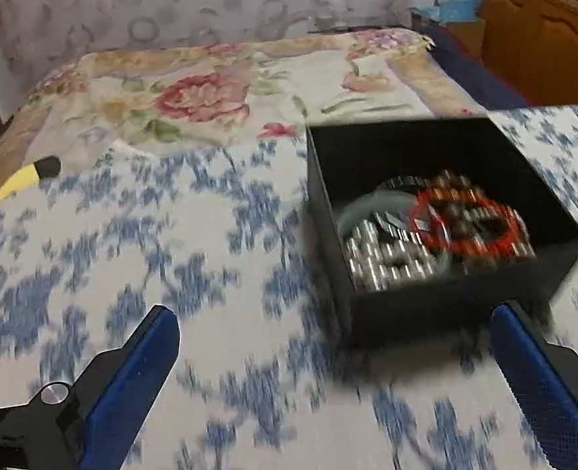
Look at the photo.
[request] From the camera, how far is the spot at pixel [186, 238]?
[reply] about 0.263 metres
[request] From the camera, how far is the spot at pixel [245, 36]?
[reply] about 1.904 metres
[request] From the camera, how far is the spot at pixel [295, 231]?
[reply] about 0.262 metres
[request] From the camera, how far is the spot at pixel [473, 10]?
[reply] about 1.582 metres
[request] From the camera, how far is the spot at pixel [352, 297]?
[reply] about 0.162 metres
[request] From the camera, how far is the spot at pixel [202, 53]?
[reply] about 1.225 metres
